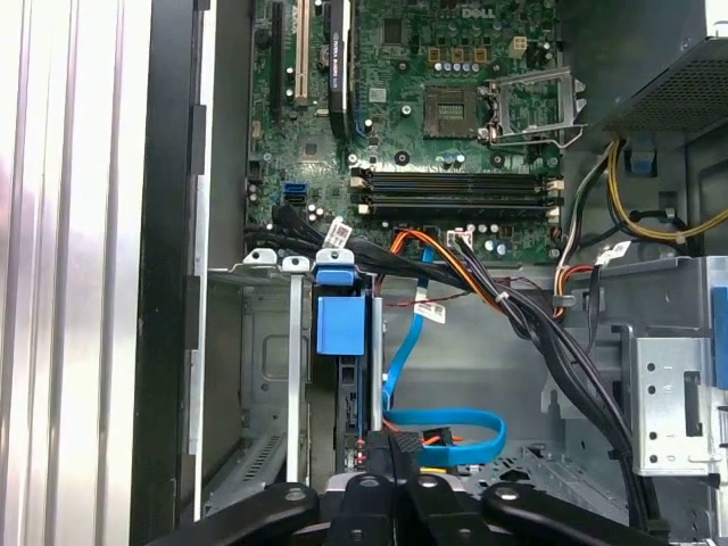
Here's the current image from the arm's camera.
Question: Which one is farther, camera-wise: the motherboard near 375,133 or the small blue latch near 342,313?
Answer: the motherboard

